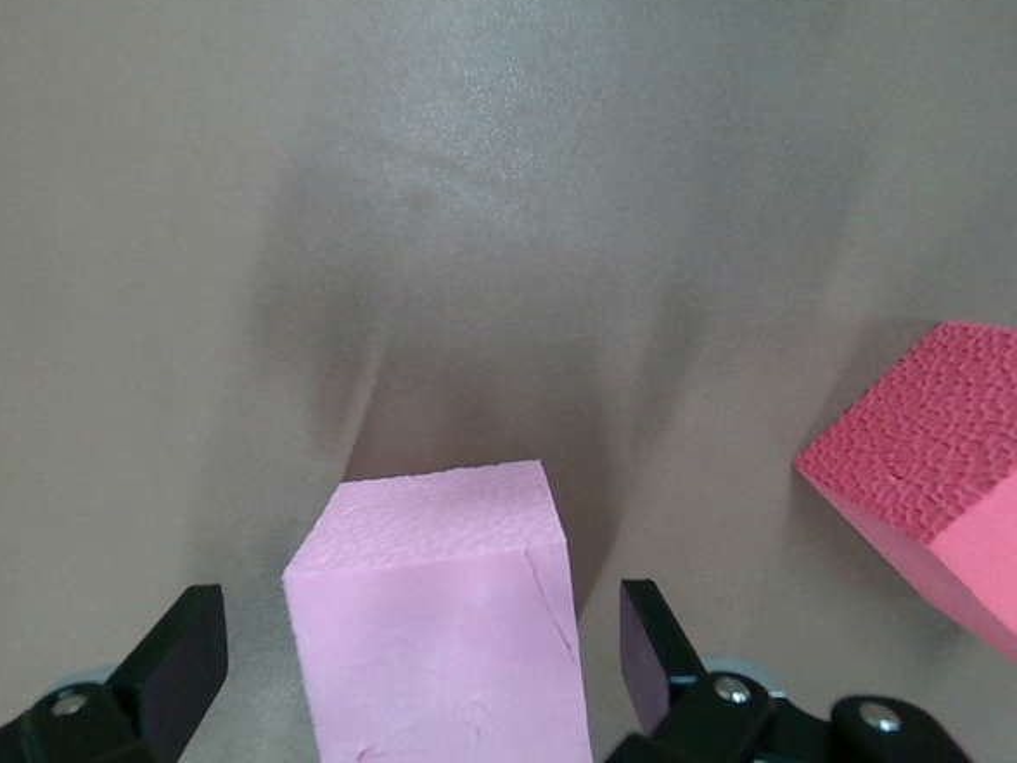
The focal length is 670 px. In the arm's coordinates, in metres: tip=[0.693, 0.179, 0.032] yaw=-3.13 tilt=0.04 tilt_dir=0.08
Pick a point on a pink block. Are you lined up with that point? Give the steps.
Pink block: pixel (433, 616)
Going straight down, the gripper lands at: (423, 594)
Error right in the image ≈ 0.004 m
Error up in the image ≈ 0.006 m, after correcting for the viewing angle (in raw pixels, the point is below the landing spot)
Image right, in the arm's axes = (cos(yaw), sin(yaw)) = (cos(-3.13), sin(-3.13)) = (-1.000, -0.012)
Image up, in the arm's axes = (-sin(yaw), cos(yaw)) = (0.012, -1.000)
Move = error right × image right + error up × image up = 0.004 × (-1.000, -0.012) + 0.006 × (0.012, -1.000) = (-0.004, -0.006) m
Target = tip + move = (0.693, 0.179) + (-0.004, -0.006) = (0.689, 0.173) m
Length of the move = √((-0.004)² + (-0.006)²) = 0.007 m
Lined up (within 0.02 m)? 0.007 < 0.02, so yes
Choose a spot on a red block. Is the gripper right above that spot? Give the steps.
Red block: pixel (931, 471)
Going straight down, the gripper lands at: (423, 594)
Error right in the image ≈ 0.119 m
Error up in the image ≈ 0.031 m
Image right, in the arm's axes = (cos(yaw), sin(yaw)) = (cos(-3.13), sin(-3.13)) = (-1.000, -0.012)
Image up, in the arm's axes = (-sin(yaw), cos(yaw)) = (0.012, -1.000)
Move = error right × image right + error up × image up = 0.119 × (-1.000, -0.012) + 0.031 × (0.012, -1.000) = (-0.119, -0.032) m
Target = tip + move = (0.693, 0.179) + (-0.119, -0.032) = (0.574, 0.147) m
Length of the move = √((-0.119)² + (-0.032)²) = 0.123 m
Lined up (within 0.02 m)? 0.123 ≥ 0.02, so no
